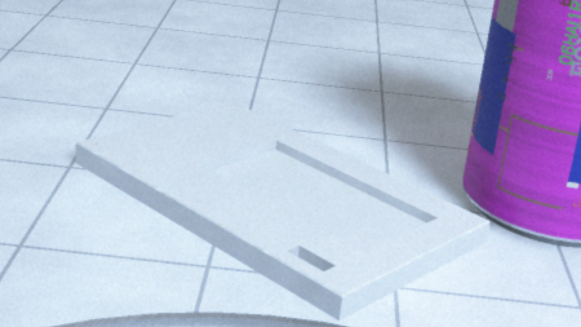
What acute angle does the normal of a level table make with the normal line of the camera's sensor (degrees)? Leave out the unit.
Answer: 65
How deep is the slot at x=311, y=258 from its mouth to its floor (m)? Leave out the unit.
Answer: 0.004
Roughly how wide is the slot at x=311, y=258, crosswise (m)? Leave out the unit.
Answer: 0.005
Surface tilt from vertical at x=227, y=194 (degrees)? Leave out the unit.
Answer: 90
